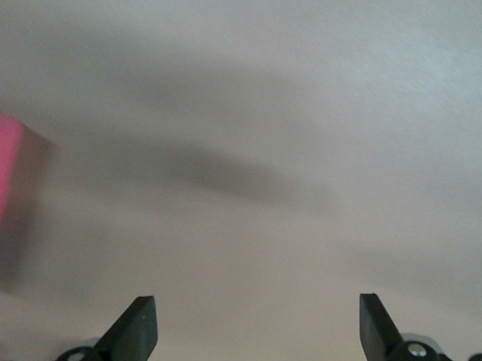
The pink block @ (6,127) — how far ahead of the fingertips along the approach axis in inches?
The pink block @ (6,127) is 6 inches ahead.
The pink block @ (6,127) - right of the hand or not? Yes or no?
no
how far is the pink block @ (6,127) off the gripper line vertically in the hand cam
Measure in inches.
A correction of 3 inches up.
